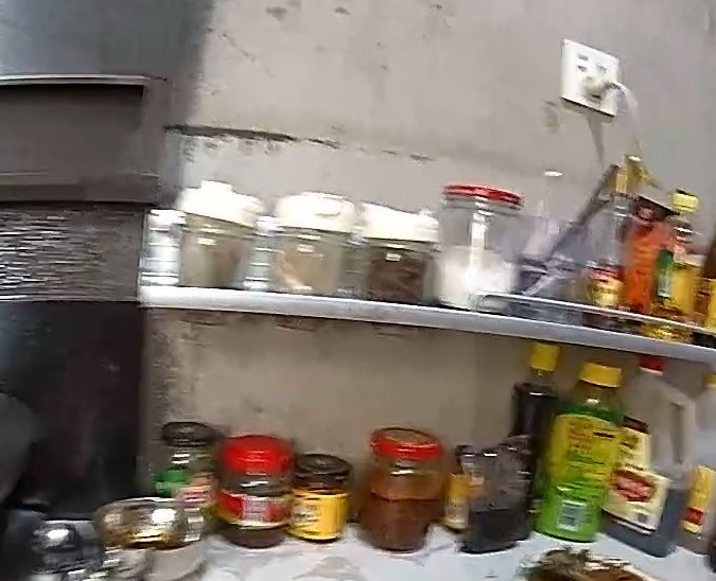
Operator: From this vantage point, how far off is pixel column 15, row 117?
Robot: Approximately 608 millimeters.
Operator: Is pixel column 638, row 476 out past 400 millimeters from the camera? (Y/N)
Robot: Y.
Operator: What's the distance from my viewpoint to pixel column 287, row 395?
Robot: Approximately 755 millimeters.
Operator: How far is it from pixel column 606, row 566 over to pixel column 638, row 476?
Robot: Approximately 174 millimeters.
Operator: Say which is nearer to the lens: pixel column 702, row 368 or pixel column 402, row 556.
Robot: Pixel column 402, row 556.
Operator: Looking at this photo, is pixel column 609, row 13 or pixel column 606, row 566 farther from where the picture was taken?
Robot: Pixel column 609, row 13.
